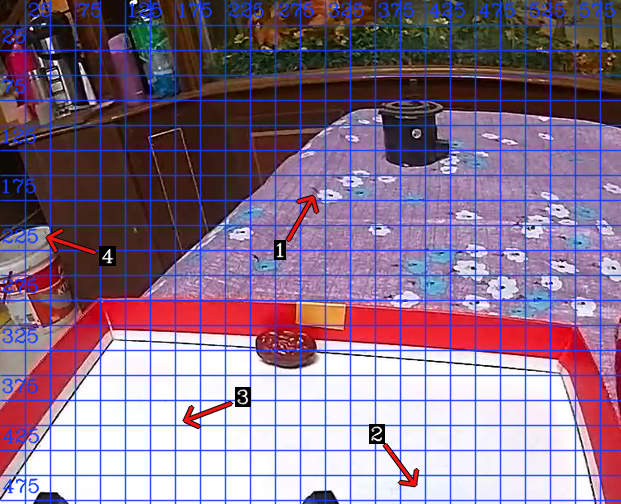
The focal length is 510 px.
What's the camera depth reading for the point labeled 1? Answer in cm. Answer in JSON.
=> {"value_cm": 46.6}
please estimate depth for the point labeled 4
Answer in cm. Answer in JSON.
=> {"value_cm": 171.6}
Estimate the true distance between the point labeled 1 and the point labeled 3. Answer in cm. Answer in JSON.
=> {"value_cm": 28.5}
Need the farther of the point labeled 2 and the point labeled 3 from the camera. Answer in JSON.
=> {"value": "point labeled 3"}
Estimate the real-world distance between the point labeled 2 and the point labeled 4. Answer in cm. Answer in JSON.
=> {"value_cm": 183.4}
